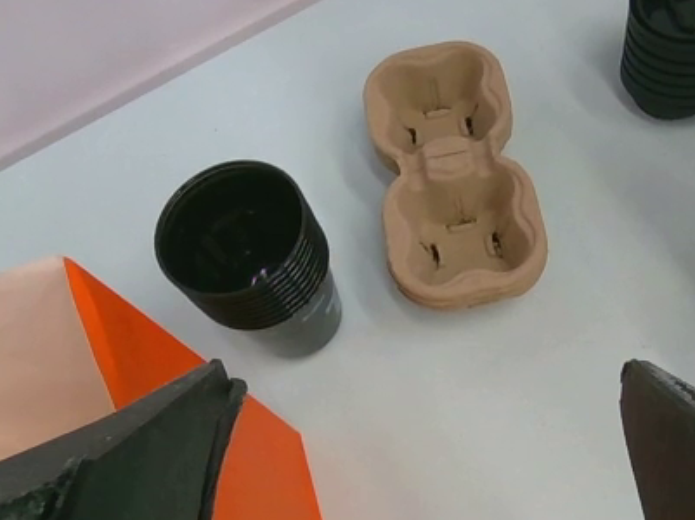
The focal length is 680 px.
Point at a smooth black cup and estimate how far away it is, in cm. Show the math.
Location: (240, 241)
Edge pixels: (185, 184), (333, 332)
Size in pixels = sqrt((333 - 185)^2 + (332 - 184)^2) = 209 px
True size: about 13.9 cm
Depth = focal length * true size / size in pixels = 680 * 13.9 / 209 = 45.2 cm
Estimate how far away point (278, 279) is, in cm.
37.6
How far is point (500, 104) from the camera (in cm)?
48.7
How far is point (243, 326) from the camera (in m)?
0.41
